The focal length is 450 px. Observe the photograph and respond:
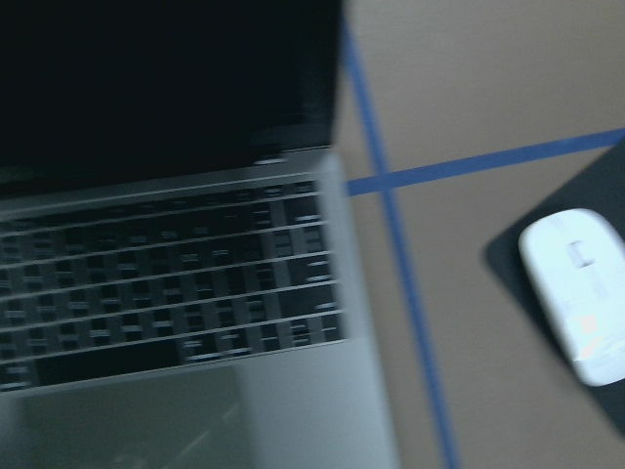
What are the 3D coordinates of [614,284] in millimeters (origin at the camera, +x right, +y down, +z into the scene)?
(191, 31, 285)

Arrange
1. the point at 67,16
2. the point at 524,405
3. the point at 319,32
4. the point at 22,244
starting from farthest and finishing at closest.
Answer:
1. the point at 524,405
2. the point at 22,244
3. the point at 319,32
4. the point at 67,16

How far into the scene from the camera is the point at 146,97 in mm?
192

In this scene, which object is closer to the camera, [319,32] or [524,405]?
[319,32]

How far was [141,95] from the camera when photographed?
18.9cm

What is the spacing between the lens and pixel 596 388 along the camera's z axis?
0.302m

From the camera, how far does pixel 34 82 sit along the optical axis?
16.9cm

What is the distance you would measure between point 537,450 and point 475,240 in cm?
14.6

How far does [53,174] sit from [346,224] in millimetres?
179

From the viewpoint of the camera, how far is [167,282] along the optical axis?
27.7 cm

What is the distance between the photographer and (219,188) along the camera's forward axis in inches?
11.00

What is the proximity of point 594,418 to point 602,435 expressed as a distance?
0.042 ft

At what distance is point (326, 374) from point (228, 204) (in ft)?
0.402

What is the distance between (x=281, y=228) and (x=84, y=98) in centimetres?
13.1

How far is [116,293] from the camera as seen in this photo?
0.276m

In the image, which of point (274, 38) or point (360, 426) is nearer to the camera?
point (274, 38)

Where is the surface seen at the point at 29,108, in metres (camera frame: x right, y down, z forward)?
(-0.119, -0.054, 0.190)

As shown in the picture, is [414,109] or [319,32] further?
[414,109]

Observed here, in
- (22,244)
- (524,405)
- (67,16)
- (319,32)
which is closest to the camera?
(67,16)

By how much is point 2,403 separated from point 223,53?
0.832 ft

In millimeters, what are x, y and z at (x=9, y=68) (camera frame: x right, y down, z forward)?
(-106, -58, 157)

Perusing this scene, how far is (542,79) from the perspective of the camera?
0.298 metres

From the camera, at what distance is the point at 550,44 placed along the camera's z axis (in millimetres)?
298
